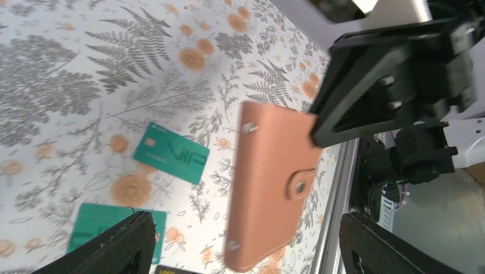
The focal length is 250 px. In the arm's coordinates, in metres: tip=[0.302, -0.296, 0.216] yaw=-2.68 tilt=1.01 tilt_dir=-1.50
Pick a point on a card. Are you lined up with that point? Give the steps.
Card: at (166, 151)
Going straight down, the gripper lands at: (147, 247)
Offset right in the image ~ 0.005 m
Offset up in the image ~ 0.109 m
Image right, in the arm's axes = (cos(yaw), sin(yaw)) = (cos(-2.68), sin(-2.68)) = (-0.895, -0.445)
Image up, in the arm's axes = (-sin(yaw), cos(yaw)) = (0.445, -0.895)
Move = offset right * image right + offset up * image up = 0.005 * (-0.895, -0.445) + 0.109 * (0.445, -0.895) = (0.044, -0.100) m
New position = tip + move = (0.302, -0.296) + (0.044, -0.100) = (0.346, -0.396) m
Distance to move = sqrt(0.044**2 + (-0.100)**2) = 0.109 m
Lined up (within 0.02 m)? 0.109 >= 0.02, so no
